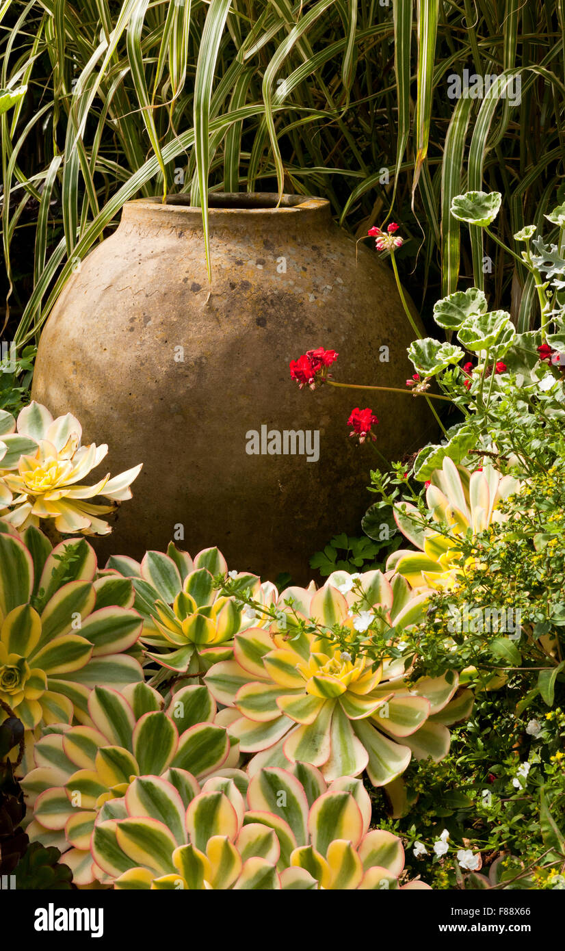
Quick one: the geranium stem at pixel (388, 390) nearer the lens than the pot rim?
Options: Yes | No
Yes
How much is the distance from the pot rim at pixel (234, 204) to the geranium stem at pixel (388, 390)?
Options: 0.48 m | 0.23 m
0.48 m
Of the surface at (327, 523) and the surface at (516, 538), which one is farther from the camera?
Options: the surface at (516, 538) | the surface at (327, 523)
the surface at (327, 523)
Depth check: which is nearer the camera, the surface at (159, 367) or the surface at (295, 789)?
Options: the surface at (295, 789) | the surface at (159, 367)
the surface at (295, 789)
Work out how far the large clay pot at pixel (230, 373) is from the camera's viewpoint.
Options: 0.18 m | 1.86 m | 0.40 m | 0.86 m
1.86 m
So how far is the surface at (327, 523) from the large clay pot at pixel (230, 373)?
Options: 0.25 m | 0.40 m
0.25 m
